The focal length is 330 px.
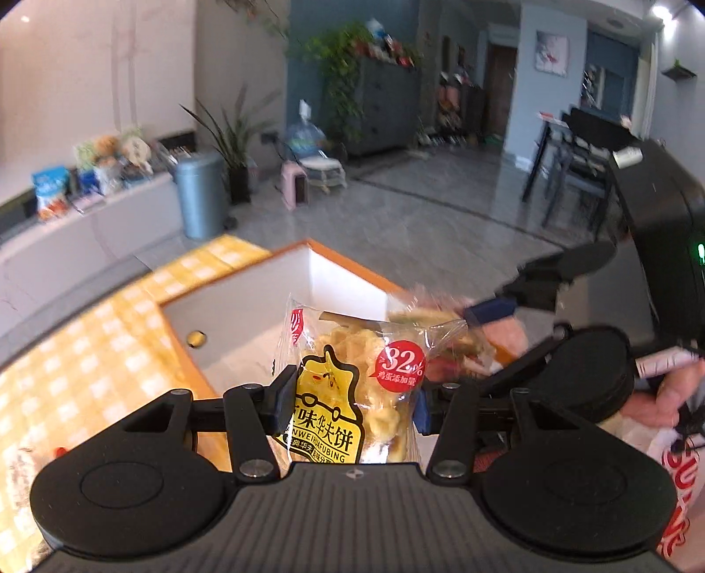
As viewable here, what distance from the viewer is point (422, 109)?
137.68 inches

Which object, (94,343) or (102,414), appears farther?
(94,343)

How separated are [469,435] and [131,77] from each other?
6.236 ft

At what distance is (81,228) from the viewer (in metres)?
1.036

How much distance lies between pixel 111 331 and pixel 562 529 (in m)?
0.531

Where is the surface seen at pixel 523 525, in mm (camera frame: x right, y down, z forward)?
(29, 39, 41)

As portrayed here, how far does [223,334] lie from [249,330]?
0.126ft

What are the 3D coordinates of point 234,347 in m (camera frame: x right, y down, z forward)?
(-0.150, 0.065, 0.386)

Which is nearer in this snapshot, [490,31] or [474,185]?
[474,185]

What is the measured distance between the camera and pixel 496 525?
44 millimetres

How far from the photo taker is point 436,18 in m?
3.035

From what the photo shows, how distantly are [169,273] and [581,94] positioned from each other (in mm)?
4358

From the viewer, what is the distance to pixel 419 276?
133.6 cm

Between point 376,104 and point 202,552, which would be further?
point 376,104

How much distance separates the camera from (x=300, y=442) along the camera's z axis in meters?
0.121

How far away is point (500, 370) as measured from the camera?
138mm

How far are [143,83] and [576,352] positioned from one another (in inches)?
75.77

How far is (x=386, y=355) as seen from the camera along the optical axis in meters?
0.126

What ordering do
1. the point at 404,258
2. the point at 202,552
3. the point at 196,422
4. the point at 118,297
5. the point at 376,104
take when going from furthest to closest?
the point at 376,104 → the point at 404,258 → the point at 118,297 → the point at 196,422 → the point at 202,552

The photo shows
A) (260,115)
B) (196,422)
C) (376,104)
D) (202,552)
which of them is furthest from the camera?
(376,104)

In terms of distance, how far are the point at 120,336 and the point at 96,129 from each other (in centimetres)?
143.6

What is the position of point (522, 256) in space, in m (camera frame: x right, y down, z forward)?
(0.897, -0.212, 1.597)

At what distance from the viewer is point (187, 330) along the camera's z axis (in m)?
0.323
